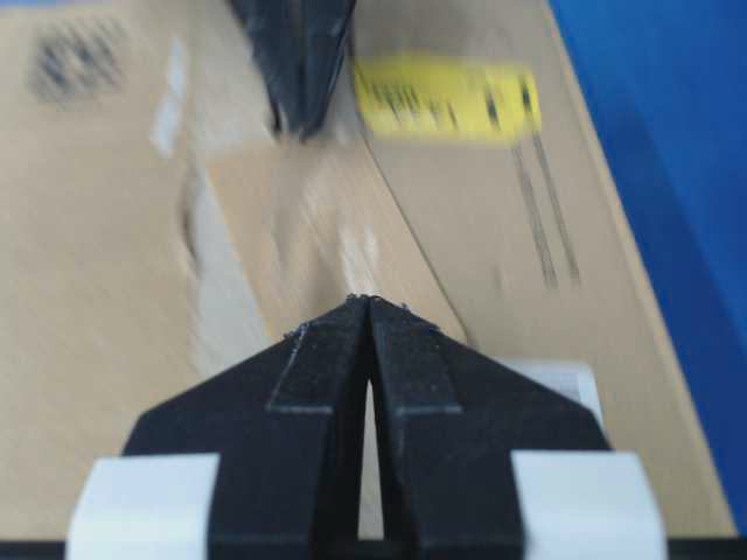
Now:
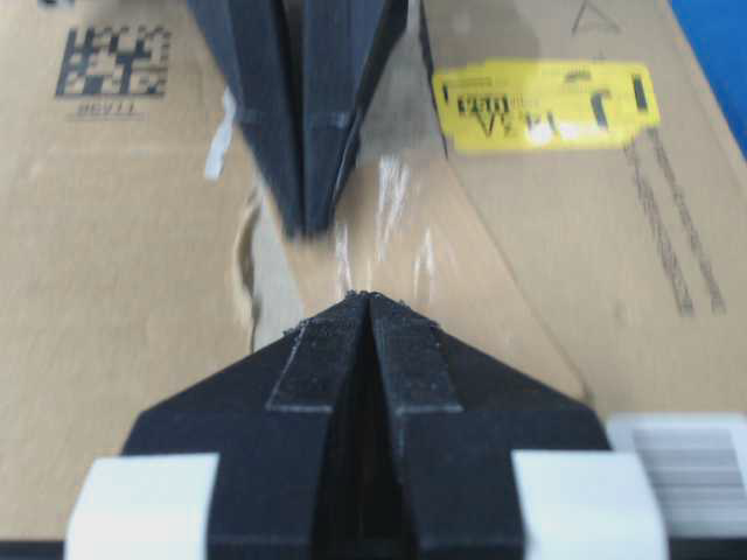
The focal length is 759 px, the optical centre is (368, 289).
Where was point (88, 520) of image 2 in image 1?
on the gripper
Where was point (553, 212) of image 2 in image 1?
[448, 191]
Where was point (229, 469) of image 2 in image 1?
on the gripper
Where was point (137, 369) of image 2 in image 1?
[98, 310]
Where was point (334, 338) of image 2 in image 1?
on the gripper
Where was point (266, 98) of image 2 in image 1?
moved
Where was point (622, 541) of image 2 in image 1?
on the gripper
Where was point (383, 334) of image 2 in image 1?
on the gripper
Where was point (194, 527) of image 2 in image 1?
on the gripper
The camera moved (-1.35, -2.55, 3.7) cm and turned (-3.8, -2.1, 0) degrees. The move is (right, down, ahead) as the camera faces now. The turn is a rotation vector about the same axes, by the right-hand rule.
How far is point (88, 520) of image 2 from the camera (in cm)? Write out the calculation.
Match in image 1: it moves with the camera, so can't triangulate
Estimated depth ≈ 7.8 cm
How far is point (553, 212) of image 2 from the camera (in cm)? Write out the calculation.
Match in image 1: (448, 191)
Lens distortion: small
Without the rotation = (448, 191) rotated by (3.8, 2.1, 0) degrees = (477, 139)
Parallax in x = 477 - 553 = -76 px
Pixels from centre = 477 - 368 = 109 px
Depth = (focal length * move right - pixels from centre * move ahead) / parallax = (759 * (-1.35) - 109 * 3.7) / (-76) = (-1024.65 - 403.3) / (-76) = -1427.95 / (-76) = 18.8 cm
